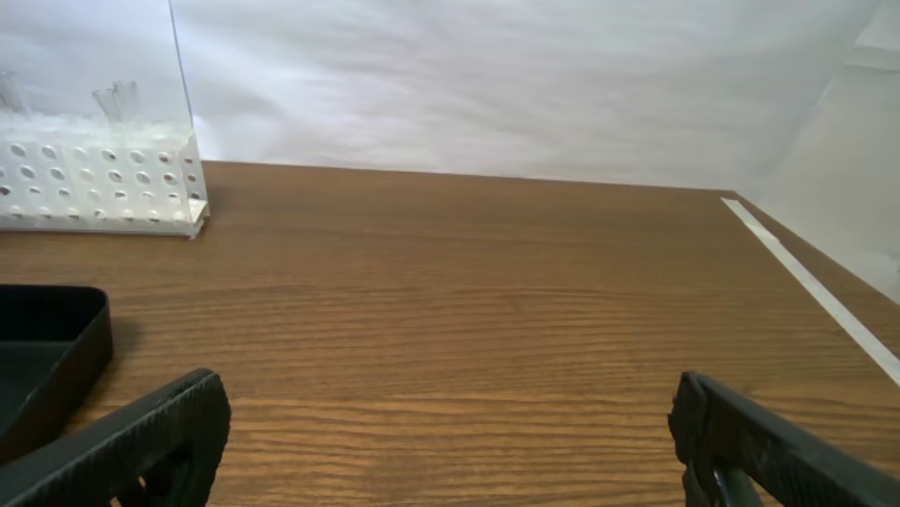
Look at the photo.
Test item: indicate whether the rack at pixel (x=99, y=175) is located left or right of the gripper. Should be left.
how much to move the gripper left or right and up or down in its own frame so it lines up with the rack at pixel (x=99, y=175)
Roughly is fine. Shift 30 cm left and 5 cm down.
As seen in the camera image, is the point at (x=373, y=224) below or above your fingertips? The point at (x=373, y=224) appears above the fingertips in the camera image.
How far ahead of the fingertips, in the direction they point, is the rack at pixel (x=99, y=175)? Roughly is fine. 30 cm ahead.
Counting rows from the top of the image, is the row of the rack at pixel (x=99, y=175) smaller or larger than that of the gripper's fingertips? The row number is smaller for the rack at pixel (x=99, y=175).
